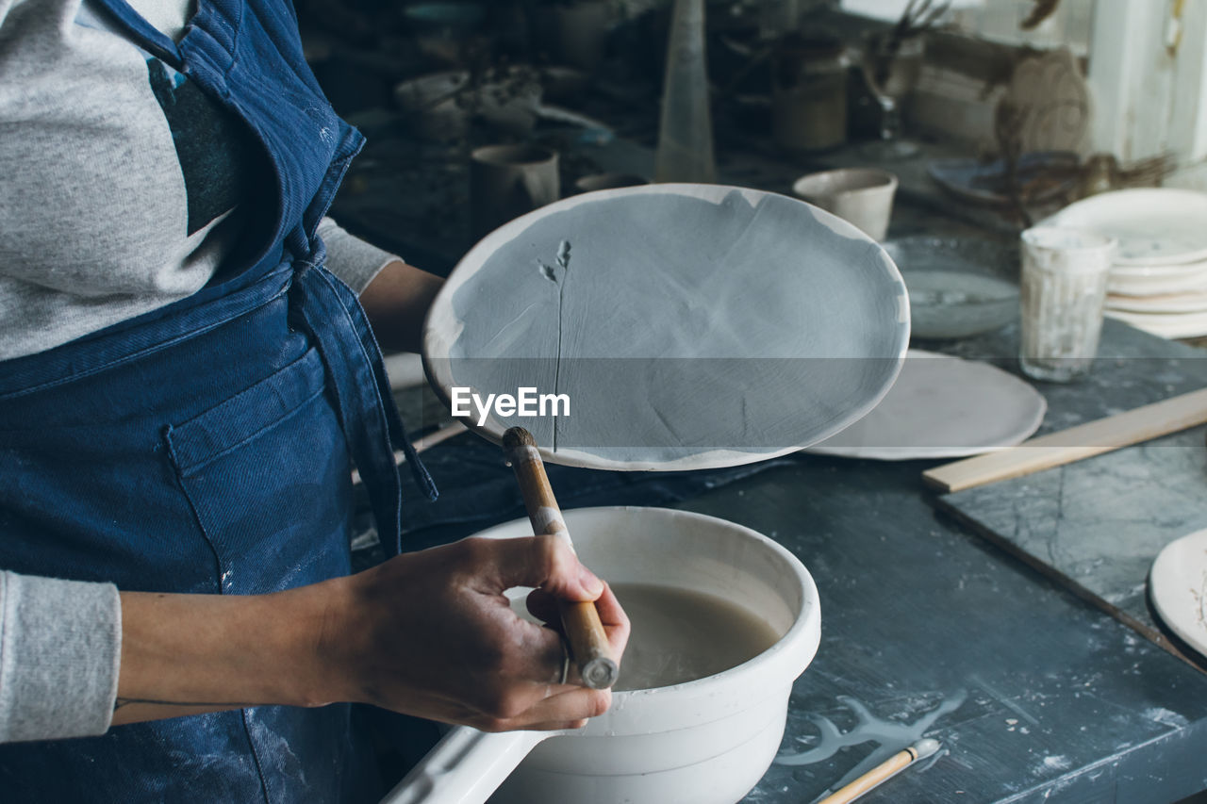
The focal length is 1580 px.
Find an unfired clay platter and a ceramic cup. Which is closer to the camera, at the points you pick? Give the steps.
Unfired clay platter: at (673, 326), depth ≈ 90.2 cm
Ceramic cup: at (1063, 301), depth ≈ 123.8 cm
Comparison: 90.2 < 123.8
Answer: unfired clay platter
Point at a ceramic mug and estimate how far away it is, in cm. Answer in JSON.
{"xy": [852, 196], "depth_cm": 129.8}
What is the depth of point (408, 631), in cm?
69.1
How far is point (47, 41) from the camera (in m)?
0.702
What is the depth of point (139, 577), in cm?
78.8
